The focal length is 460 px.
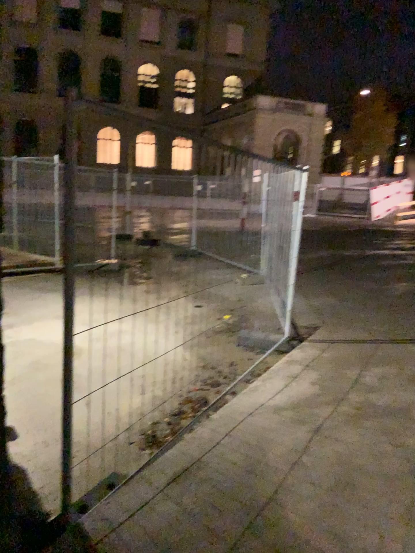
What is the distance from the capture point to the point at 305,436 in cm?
288

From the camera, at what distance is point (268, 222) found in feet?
13.6

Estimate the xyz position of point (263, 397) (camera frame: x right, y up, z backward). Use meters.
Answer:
(0.43, -0.96, -3.47)

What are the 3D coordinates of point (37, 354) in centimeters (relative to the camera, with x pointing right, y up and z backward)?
(-160, -79, -435)

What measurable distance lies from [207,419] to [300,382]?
1126 millimetres

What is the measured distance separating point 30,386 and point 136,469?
5.53 feet

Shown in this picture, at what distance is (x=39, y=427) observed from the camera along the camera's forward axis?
3.13 metres

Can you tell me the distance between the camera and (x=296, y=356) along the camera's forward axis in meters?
4.59

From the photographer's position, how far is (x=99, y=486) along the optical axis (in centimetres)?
229

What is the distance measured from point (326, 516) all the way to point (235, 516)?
43 centimetres

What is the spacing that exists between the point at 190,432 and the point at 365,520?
1124mm

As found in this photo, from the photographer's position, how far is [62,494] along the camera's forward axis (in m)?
1.99

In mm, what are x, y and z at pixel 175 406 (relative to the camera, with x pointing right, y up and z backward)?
(-230, -990, -3361)

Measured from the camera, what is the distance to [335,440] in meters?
2.86

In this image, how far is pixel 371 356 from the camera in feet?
15.5

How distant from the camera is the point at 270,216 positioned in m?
4.15

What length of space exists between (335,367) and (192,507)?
2.58m
